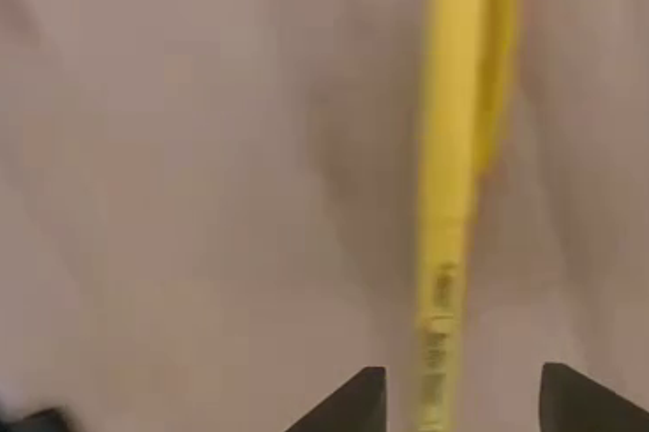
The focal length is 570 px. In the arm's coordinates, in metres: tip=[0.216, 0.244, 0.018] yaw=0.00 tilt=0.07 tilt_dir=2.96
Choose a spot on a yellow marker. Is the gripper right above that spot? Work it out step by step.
Yellow marker: pixel (447, 217)
Where the gripper would land: (465, 338)
Offset right in the image ~ -0.005 m
Offset up in the image ~ 0.029 m
Image right, in the arm's axes = (cos(yaw), sin(yaw)) = (cos(0.00), sin(0.00)) = (1.000, 0.000)
Image up, in the arm's axes = (-sin(yaw), cos(yaw)) = (0.000, 1.000)
Move = offset right * image right + offset up * image up = -0.005 * (1.000, 0.000) + 0.029 * (0.000, 1.000) = (-0.005, 0.029) m
Target = tip + move = (0.216, 0.244) + (-0.005, 0.029) = (0.211, 0.273) m
Length of the move = sqrt((-0.005)**2 + 0.029**2) = 0.029 m
Lined up (within 0.02 m)? 0.029 >= 0.02, so no
